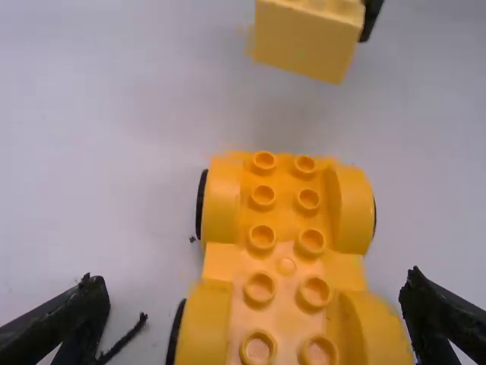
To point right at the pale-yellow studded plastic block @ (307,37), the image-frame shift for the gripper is up.
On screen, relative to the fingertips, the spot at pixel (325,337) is lower.
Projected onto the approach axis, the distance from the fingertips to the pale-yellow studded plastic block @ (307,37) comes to 1.2 inches.
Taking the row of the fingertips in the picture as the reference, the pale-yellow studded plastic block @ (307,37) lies above it.
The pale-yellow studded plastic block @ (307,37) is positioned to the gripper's right.
